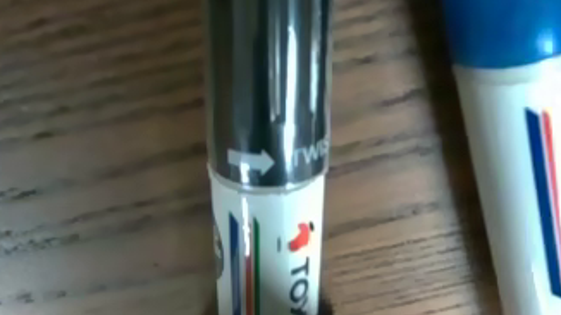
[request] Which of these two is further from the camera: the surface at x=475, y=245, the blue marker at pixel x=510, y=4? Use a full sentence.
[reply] Of the surface at x=475, y=245 and the blue marker at pixel x=510, y=4, the one sitting further away is the surface at x=475, y=245.
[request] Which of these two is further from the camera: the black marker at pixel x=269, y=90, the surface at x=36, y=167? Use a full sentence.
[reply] Of the black marker at pixel x=269, y=90 and the surface at x=36, y=167, the one sitting further away is the surface at x=36, y=167.
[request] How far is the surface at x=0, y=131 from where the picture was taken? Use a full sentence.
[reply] Along the camera's viewing axis, the surface at x=0, y=131 is 0.081 m out.
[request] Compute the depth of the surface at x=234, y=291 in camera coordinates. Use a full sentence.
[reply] The range from the camera to the surface at x=234, y=291 is 0.076 m.
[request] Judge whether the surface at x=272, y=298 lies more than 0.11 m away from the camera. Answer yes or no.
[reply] no
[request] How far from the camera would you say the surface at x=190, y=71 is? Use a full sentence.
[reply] From the viewpoint of this photo, the surface at x=190, y=71 is 0.077 m away.
